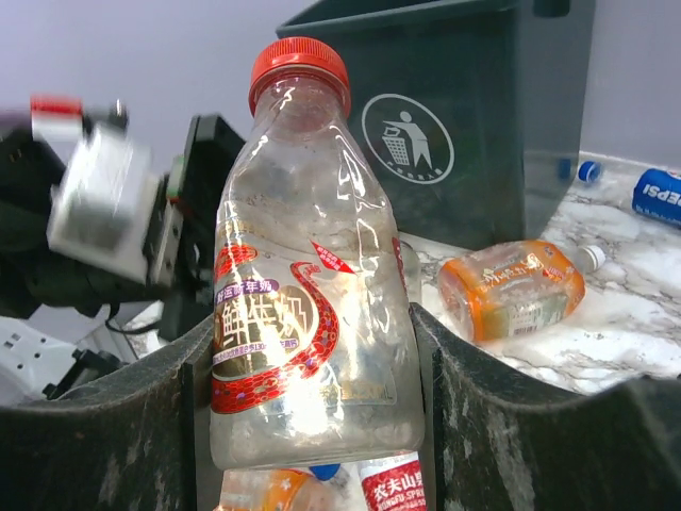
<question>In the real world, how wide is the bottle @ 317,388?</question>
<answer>Best guess: 2.2 inches.</answer>
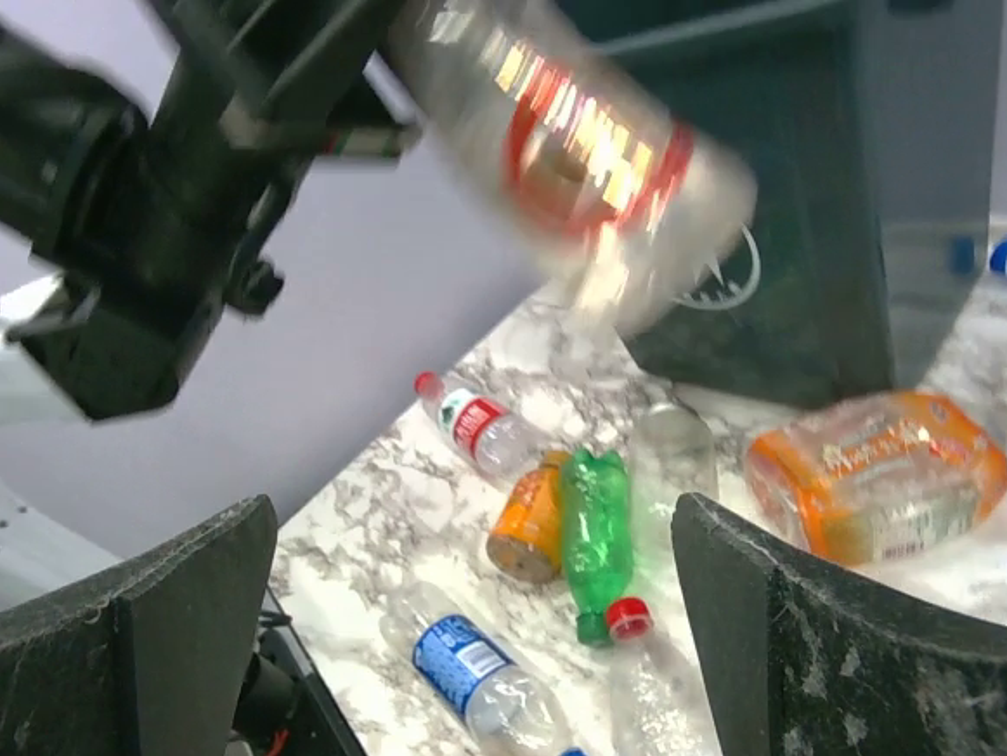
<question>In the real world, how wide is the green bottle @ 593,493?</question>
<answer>Best guess: 2.1 inches.</answer>
